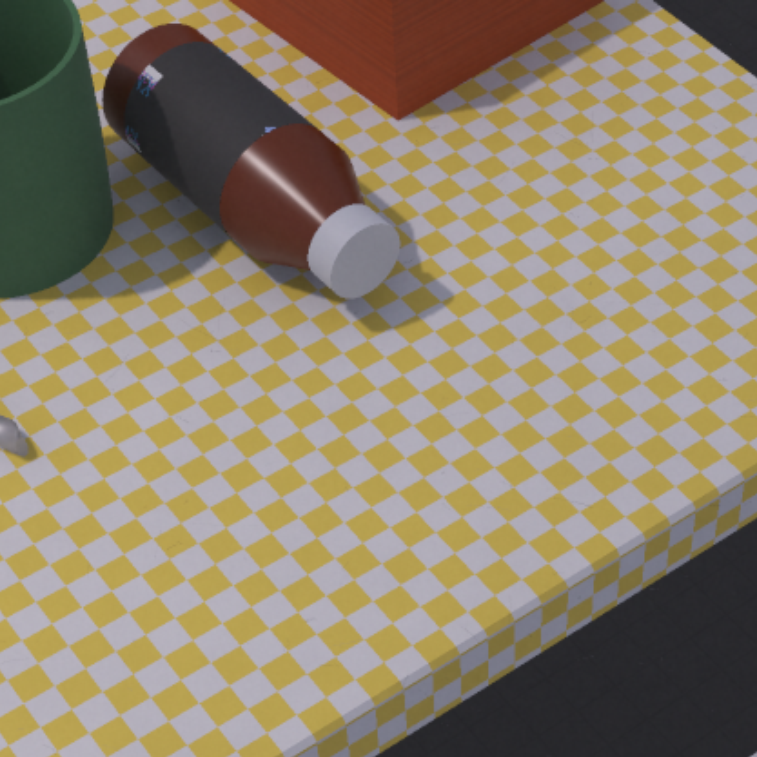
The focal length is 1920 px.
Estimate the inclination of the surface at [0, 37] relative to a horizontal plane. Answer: 90 degrees.
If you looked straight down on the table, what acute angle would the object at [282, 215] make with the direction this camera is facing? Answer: 35 degrees.
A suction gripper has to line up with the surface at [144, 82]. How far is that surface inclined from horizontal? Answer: 39 degrees.
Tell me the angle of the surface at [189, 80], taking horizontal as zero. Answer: 12 degrees.
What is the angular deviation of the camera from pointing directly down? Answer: 44 degrees.
